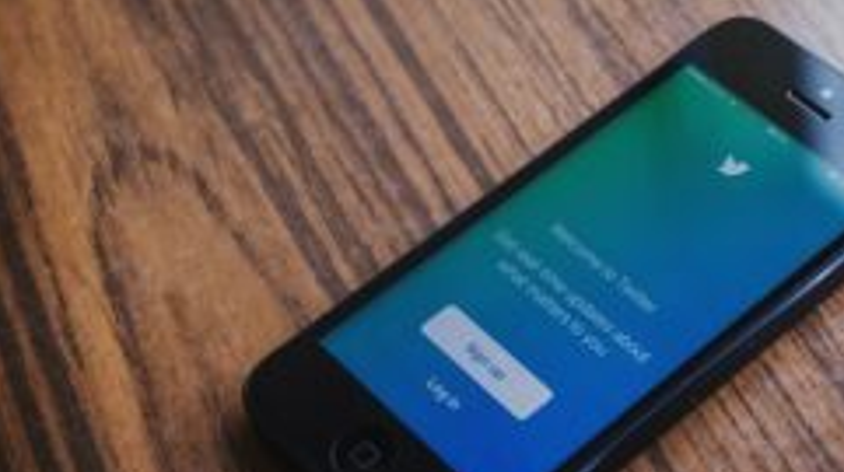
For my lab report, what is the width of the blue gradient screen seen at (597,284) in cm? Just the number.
4.0

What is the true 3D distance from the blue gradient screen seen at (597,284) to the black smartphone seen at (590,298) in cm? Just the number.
0.3

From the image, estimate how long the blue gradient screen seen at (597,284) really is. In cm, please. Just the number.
8.4

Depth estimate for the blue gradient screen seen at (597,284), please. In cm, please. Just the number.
47.1

